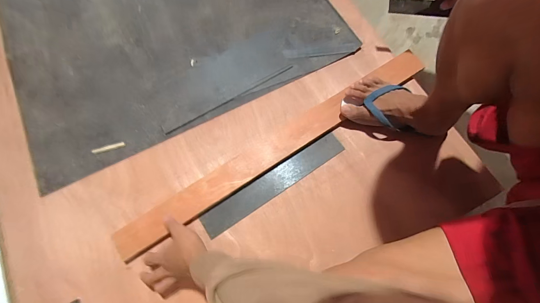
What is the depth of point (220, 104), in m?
0.651
